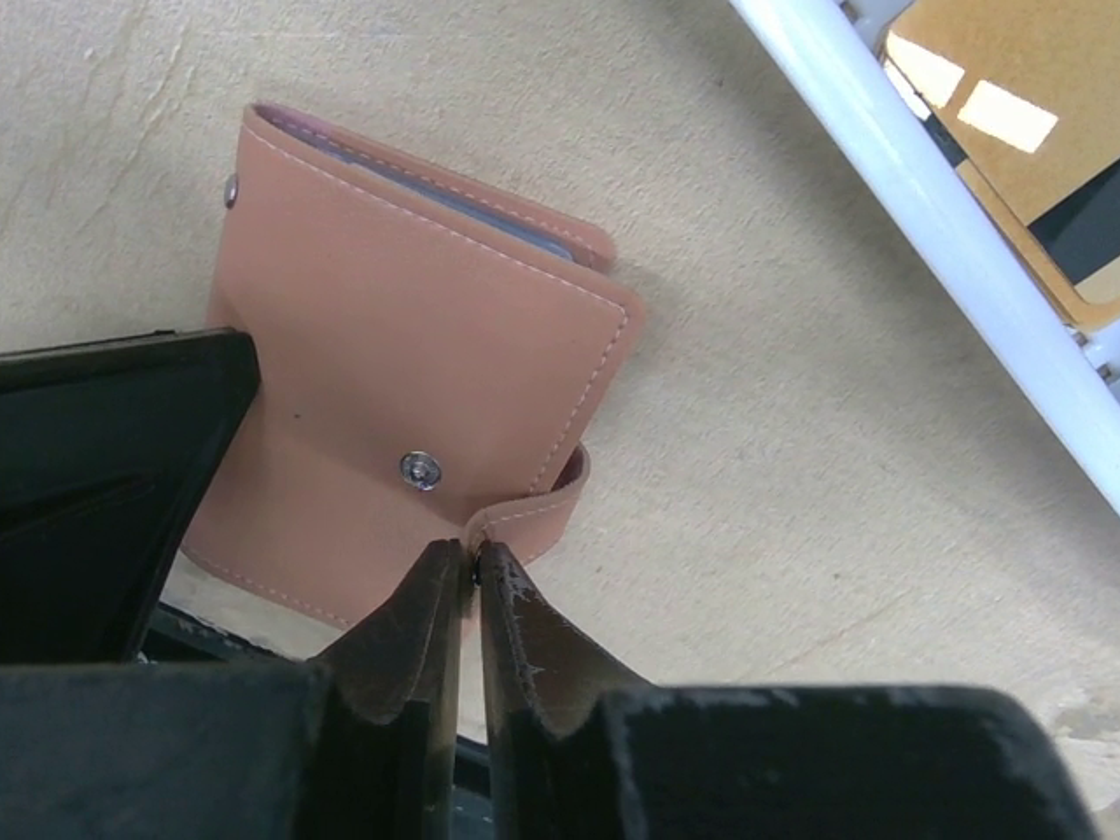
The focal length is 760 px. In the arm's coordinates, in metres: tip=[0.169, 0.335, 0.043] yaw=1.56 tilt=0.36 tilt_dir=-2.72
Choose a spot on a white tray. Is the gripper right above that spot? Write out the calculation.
White tray: pixel (819, 42)
Spot straight below the gripper: (481, 527)
Gap right in the picture ≈ 0.044 m
Gap up in the picture ≈ 0.091 m
Picture right, in the arm's axes = (cos(yaw), sin(yaw)) = (cos(1.56), sin(1.56)) = (0.011, 1.000)
Picture up, in the arm's axes = (-sin(yaw), cos(yaw)) = (-1.000, 0.011)
Move = gap right · picture right + gap up · picture up = 0.044 · (0.011, 1.000) + 0.091 · (-1.000, 0.011) = (-0.091, 0.045) m
Target = tip + move = (0.169, 0.335) + (-0.091, 0.045) = (0.078, 0.380) m
Length of the move = √((-0.091)² + 0.045²) = 0.102 m
Lined up (within 0.02 m)? 0.102 ≥ 0.02, so no
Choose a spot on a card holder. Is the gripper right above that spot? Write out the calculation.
Card holder: pixel (422, 298)
Spot straight below the gripper: (481, 527)
Gap right in the picture ≈ -0.012 m
Gap up in the picture ≈ 0.049 m
Picture right, in the arm's axes = (cos(yaw), sin(yaw)) = (cos(1.56), sin(1.56)) = (0.011, 1.000)
Picture up, in the arm's axes = (-sin(yaw), cos(yaw)) = (-1.000, 0.011)
Move = gap right · picture right + gap up · picture up = -0.012 · (0.011, 1.000) + 0.049 · (-1.000, 0.011) = (-0.049, -0.011) m
Target = tip + move = (0.169, 0.335) + (-0.049, -0.011) = (0.120, 0.324) m
Length of the move = √((-0.049)² + (-0.011)²) = 0.050 m
Lined up (within 0.02 m)? 0.050 ≥ 0.02, so no
